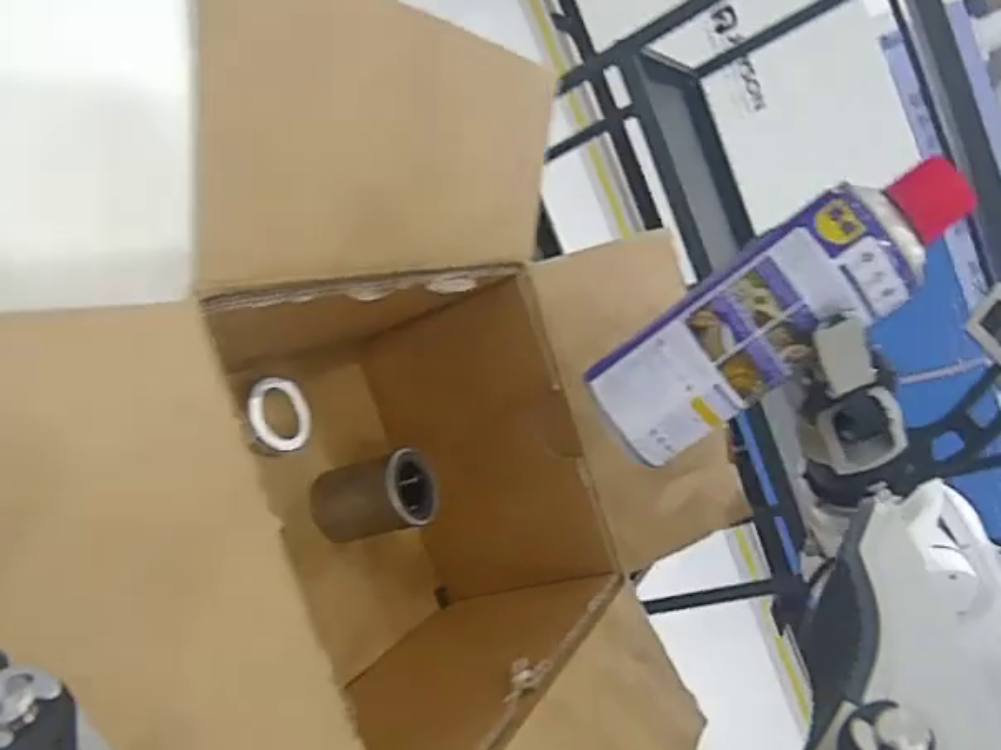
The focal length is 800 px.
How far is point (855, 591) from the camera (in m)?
0.105
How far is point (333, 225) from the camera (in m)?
0.337
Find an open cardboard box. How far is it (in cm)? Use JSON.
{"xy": [118, 520], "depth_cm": 23.2}
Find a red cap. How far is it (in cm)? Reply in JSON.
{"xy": [932, 197], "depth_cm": 34.9}
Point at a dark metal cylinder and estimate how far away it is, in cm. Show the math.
Location: (382, 494)
Opposite edges: (310, 509), (437, 483)
Span in pixels = √((437 − 310)² + (509 − 483)²) = 130 px
True span ≈ 8.6 cm
Depth = focal length × true span ÷ span in pixels = 800 × 8.6 ÷ 130 = 52.9 cm
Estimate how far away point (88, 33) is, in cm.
47.0
